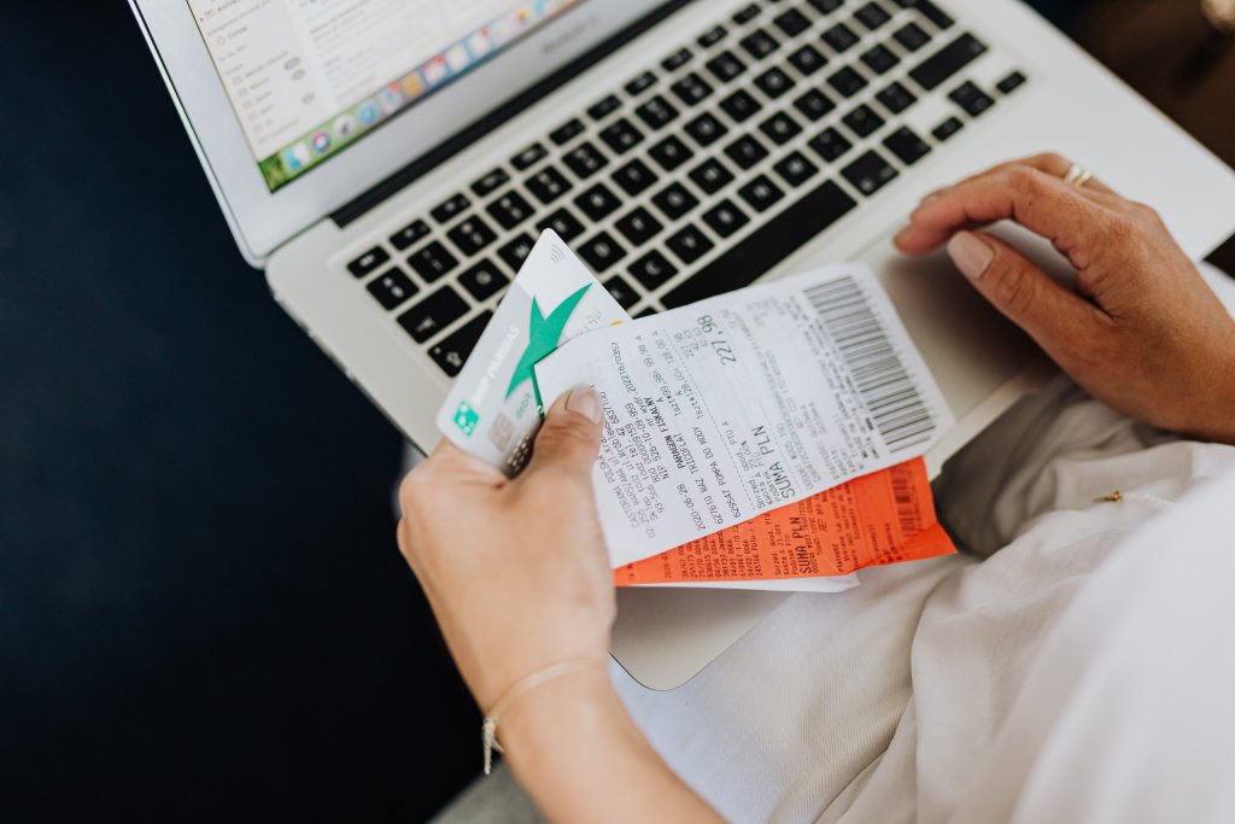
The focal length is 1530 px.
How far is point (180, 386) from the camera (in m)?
0.839
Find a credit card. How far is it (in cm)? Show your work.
Position in the image: (516, 351)
Opposite edges: (469, 453), (575, 257)
Size in the image = sqrt((575 - 469)**2 + (453 - 257)**2) = 223 px
True size ~ 8.0 cm
Distance = focal length * true size / size in the image = 1530 * 8.0 / 223 = 54.9 cm
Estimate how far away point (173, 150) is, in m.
0.762
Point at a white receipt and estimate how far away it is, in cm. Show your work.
Position in the image: (748, 405)
Opposite edges: (603, 450), (918, 354)
Size in the image = sqrt((918 - 603)**2 + (450 - 354)**2) = 329 px
True size ~ 13.3 cm
Distance = focal length * true size / size in the image = 1530 * 13.3 / 329 = 61.9 cm
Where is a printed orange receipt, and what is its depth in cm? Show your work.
Position in the image: (814, 535)
Opposite edges: (614, 579), (932, 508)
Size in the image = sqrt((932 - 614)**2 + (579 - 508)**2) = 326 px
True size ~ 13.2 cm
Distance = focal length * true size / size in the image = 1530 * 13.2 / 326 = 62.0 cm
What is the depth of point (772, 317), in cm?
64.1
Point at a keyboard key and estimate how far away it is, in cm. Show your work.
Position in the image: (765, 247)
Opposite edges: (668, 307), (846, 196)
Size in the image = sqrt((846 - 668)**2 + (307 - 196)**2) = 210 px
True size ~ 9.4 cm
Distance = focal length * true size / size in the image = 1530 * 9.4 / 210 = 68.5 cm
